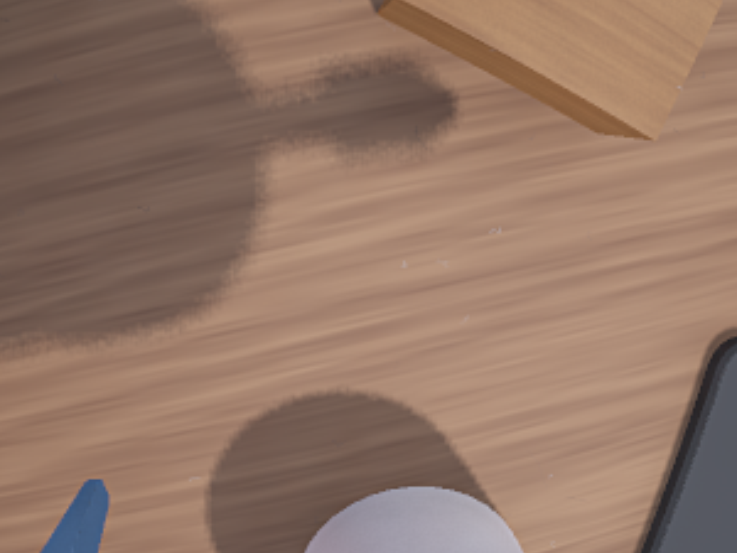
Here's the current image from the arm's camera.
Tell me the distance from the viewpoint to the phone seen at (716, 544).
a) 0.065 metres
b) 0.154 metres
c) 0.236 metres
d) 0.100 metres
c)
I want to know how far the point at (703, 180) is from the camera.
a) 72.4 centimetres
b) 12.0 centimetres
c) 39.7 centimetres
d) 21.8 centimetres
d)
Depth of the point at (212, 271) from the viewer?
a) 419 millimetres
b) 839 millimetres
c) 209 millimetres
c)
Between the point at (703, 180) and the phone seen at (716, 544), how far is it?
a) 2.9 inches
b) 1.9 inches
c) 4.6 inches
c)
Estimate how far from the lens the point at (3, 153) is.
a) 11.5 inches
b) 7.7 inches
b)
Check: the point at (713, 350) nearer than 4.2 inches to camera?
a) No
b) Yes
a)
